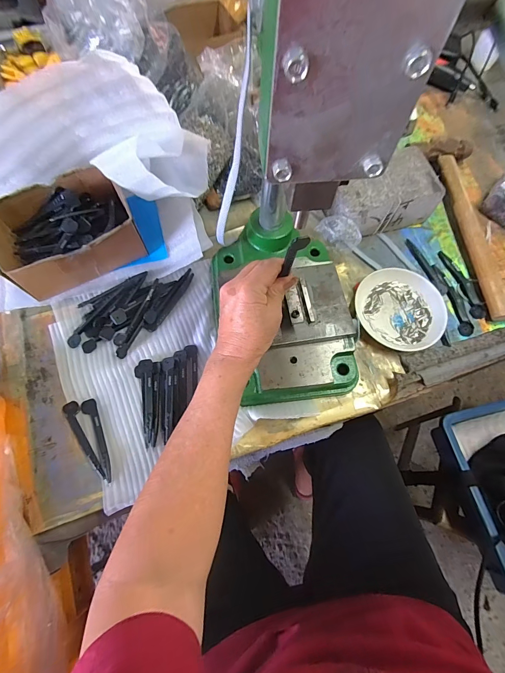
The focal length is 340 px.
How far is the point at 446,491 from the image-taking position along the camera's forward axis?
1.959ft

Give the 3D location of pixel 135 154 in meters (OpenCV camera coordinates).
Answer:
(-0.128, -0.200, 0.368)

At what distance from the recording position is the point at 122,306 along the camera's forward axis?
1.414 ft

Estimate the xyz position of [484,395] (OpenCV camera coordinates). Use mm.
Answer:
(665, 169, 962)

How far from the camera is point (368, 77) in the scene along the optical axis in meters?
0.158

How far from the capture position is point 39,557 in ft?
1.124

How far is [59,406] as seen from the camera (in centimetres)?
39.3

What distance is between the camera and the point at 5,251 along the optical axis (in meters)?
0.410

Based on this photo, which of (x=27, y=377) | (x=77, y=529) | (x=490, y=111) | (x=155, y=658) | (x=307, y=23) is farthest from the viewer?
(x=490, y=111)

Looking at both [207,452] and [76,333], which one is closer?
[207,452]

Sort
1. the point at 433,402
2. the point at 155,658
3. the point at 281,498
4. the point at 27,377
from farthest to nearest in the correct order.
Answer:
the point at 433,402 > the point at 281,498 > the point at 27,377 > the point at 155,658

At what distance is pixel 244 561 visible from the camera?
427 millimetres

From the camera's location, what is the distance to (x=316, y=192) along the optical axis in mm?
225

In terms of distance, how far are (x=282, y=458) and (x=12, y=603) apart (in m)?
0.628

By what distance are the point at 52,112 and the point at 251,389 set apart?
0.376 metres

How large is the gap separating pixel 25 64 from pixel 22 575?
638 mm

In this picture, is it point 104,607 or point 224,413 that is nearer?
point 104,607

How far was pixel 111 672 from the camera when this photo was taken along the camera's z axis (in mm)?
184

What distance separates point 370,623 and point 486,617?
683 millimetres

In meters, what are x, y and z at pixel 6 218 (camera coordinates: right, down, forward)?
(-0.313, -0.150, 0.428)

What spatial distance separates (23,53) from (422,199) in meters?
0.604

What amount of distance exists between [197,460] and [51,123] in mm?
400
